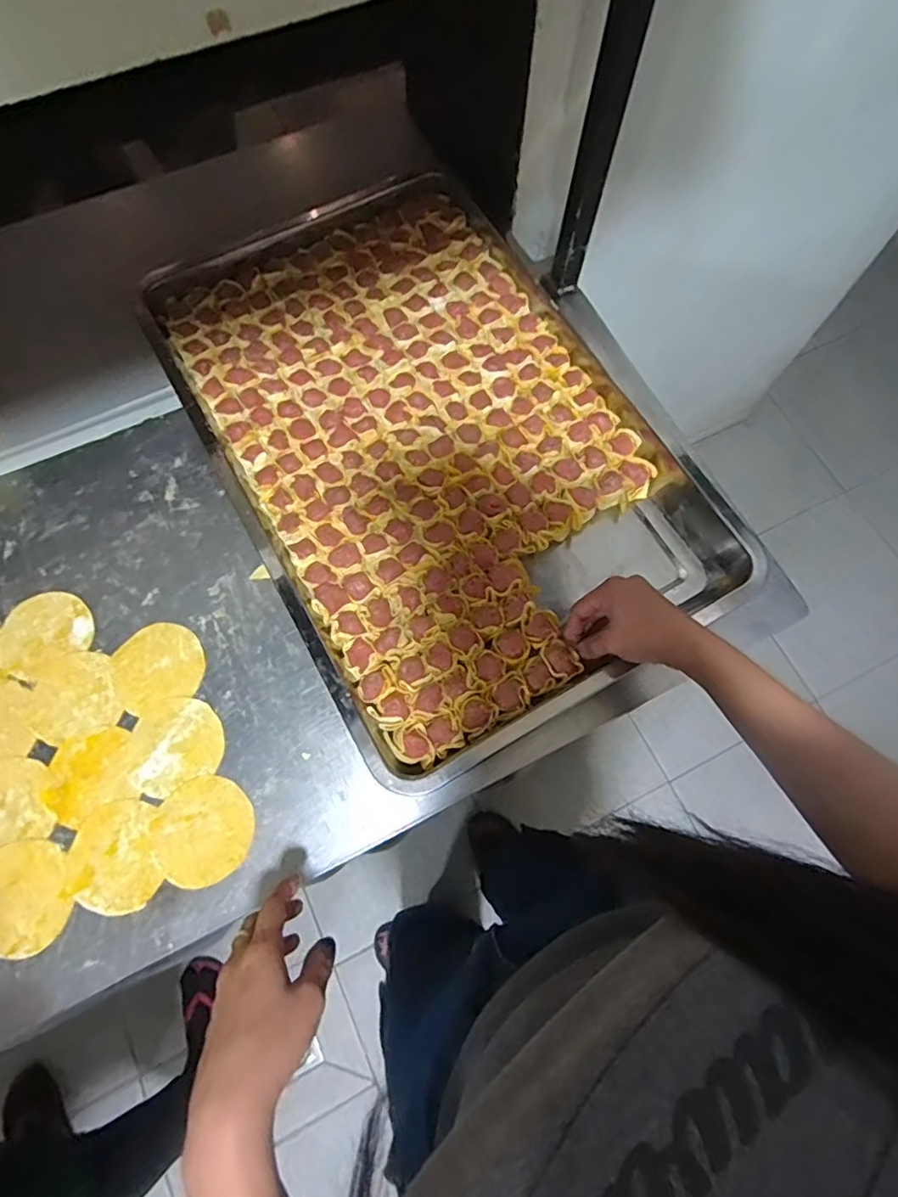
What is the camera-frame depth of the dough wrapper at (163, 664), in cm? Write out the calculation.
Opposite edges: (113, 683), (204, 651)
Real size across the line of sight ≈ 8.9 cm
Size in pixels = √((204 − 113)² + (683 − 651)²) = 96 px
Focal length ≈ 590 px
Depth = focal length × real size ÷ size in pixels = 590 × 8.9 ÷ 96 = 54.7 cm
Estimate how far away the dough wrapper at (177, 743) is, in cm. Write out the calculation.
Opposite edges: (166, 702), (165, 798)
Real size across the line of sight ≈ 8.5 cm
Size in pixels = √((166 − 165)² + (798 − 702)²) = 96 px
Depth = focal length × real size ÷ size in pixels = 590 × 8.5 ÷ 96 = 52.2 cm
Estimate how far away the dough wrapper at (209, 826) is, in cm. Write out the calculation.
Opposite edges: (203, 776), (203, 889)
Real size across the line of sight ≈ 9.4 cm
Size in pixels = 889 − 776 = 113 px
Depth = focal length × real size ÷ size in pixels = 590 × 9.4 ÷ 113 = 49.1 cm
